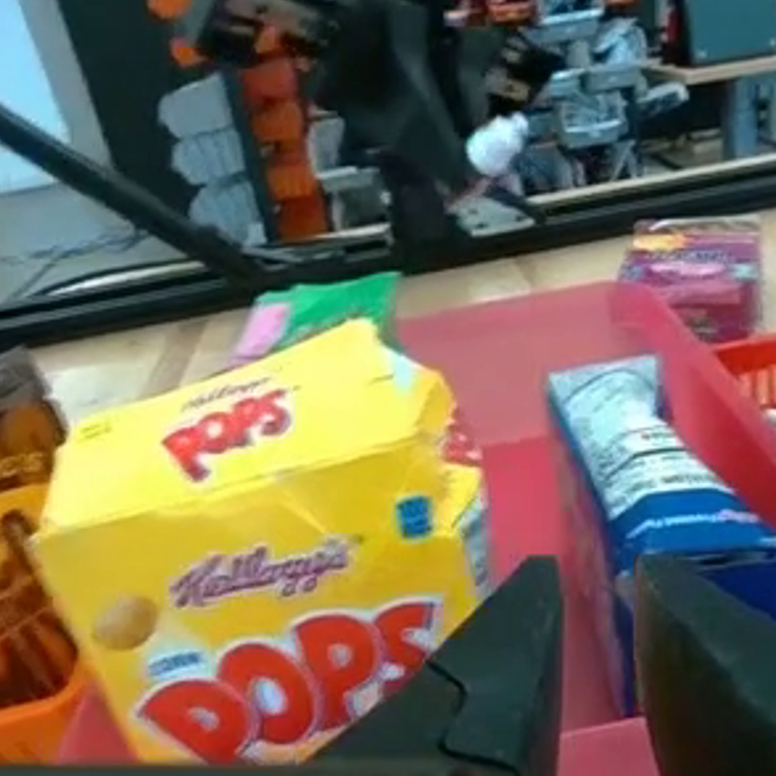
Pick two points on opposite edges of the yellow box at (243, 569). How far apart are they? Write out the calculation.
Real size ≈ 7.1 cm
Opposite edges: (71, 632), (480, 483)
Size in the image = sqrt((480 - 71)^2 + (632 - 483)^2) = 435 px
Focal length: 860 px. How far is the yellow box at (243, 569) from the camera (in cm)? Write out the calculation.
Depth = focal length * real size / size in the image = 860 * 7.1 / 435 = 14.0 cm
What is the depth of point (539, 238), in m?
0.656
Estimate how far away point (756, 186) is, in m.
0.664
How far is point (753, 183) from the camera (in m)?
0.671
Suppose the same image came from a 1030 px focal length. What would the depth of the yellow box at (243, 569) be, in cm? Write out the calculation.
Depth = focal length * real size / size in the image = 1030 * 7.1 / 435 = 16.8 cm
